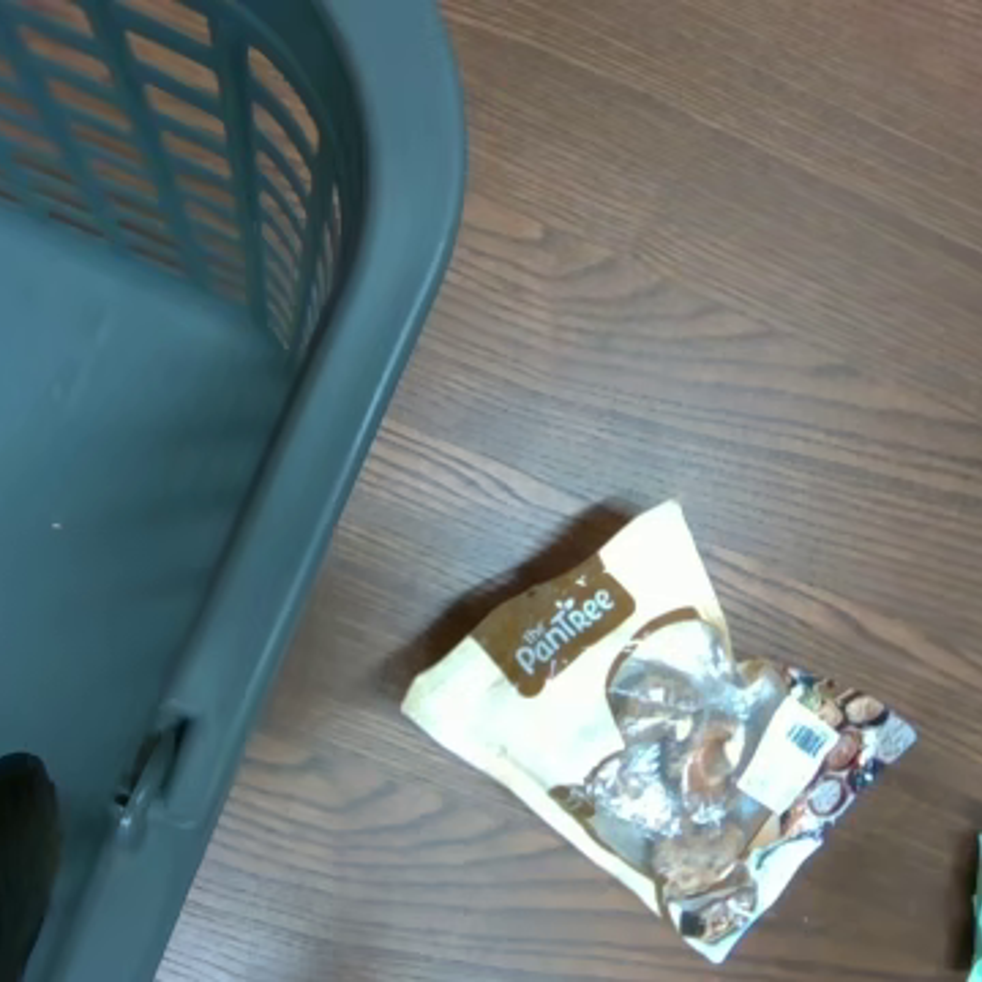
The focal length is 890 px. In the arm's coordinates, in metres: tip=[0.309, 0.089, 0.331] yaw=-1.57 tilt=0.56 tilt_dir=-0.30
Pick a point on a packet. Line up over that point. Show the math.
Packet: at (686, 754)
Where the gripper would land: (380, 616)
Offset right in the image ~ 0.142 m
Offset up in the image ~ -0.062 m
Image right, in the arm's axes = (cos(yaw), sin(yaw)) = (cos(-1.57), sin(-1.57)) = (0.001, -1.000)
Image up, in the arm's axes = (-sin(yaw), cos(yaw)) = (1.000, 0.001)
Move = offset right * image right + offset up * image up = 0.142 * (0.001, -1.000) + (-0.062) * (1.000, 0.001) = (-0.062, -0.142) m
Goal = tip + move = (0.309, 0.089) + (-0.062, -0.142) = (0.247, -0.053) m
Length of the move = sqrt((-0.062)**2 + (-0.142)**2) = 0.155 m
Already lined up (within 0.02 m)? 0.155 >= 0.02, so no
